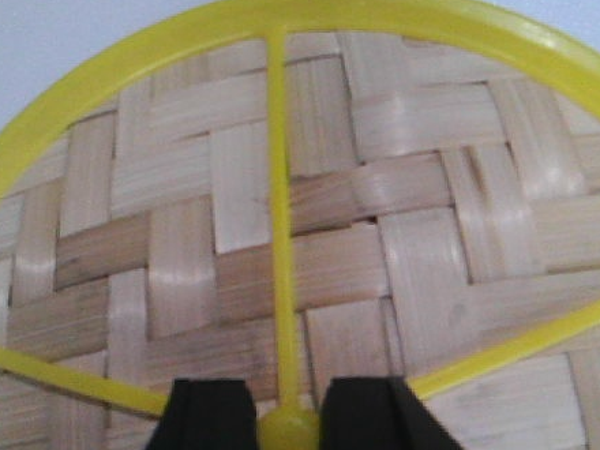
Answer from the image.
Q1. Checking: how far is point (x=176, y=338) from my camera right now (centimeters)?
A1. 13.8

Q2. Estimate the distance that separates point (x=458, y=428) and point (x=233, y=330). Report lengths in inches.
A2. 1.9

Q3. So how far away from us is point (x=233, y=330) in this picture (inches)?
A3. 5.4

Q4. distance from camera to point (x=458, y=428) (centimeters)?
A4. 12.9

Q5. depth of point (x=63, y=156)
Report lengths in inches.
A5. 6.3

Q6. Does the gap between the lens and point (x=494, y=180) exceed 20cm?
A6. No.

